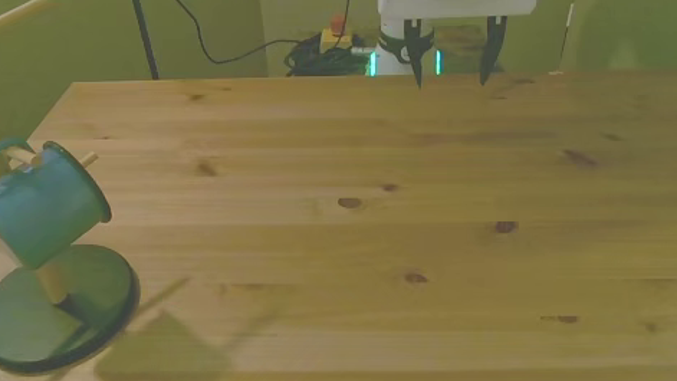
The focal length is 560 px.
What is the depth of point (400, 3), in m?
0.708
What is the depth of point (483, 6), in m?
0.709
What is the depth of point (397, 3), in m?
0.708
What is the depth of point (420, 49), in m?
0.743
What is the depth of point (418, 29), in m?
0.731
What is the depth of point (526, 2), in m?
0.706
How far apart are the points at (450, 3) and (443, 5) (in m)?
0.009
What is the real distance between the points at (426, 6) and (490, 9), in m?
0.082
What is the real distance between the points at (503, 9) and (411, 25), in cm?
11.6
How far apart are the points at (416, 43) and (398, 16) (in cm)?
4.7
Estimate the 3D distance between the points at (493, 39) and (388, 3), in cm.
14.9
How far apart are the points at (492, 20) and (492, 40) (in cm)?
2.7
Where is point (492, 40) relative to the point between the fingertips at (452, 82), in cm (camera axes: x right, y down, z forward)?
4.4, -5.2, -3.9
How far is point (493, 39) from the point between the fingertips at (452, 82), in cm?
8.1
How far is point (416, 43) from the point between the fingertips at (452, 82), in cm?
8.2
